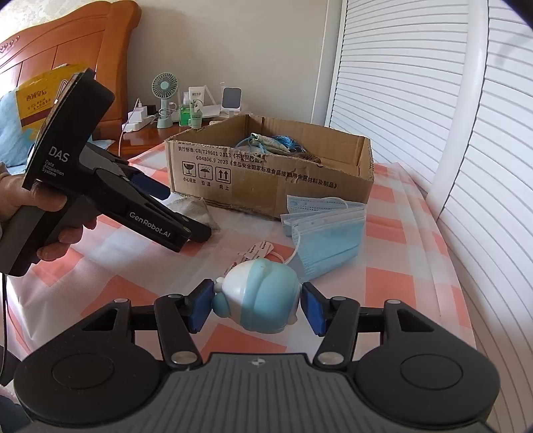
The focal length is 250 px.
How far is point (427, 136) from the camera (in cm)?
41.8
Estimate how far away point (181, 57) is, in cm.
82.0
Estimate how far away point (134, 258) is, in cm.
22.8
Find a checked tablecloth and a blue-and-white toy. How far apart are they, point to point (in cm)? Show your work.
Checked tablecloth: pixel (416, 283), depth: about 21.6 cm
Blue-and-white toy: pixel (263, 296), depth: about 11.6 cm
Offset in the image plane: about 16.5 cm
Depth offset = 21.6 - 11.6 = 10.0 cm
Straight-line distance = sqrt(offset in the image plane^2 + depth offset^2) = sqrt(16.5^2 + 10.0^2) = 19.3 cm
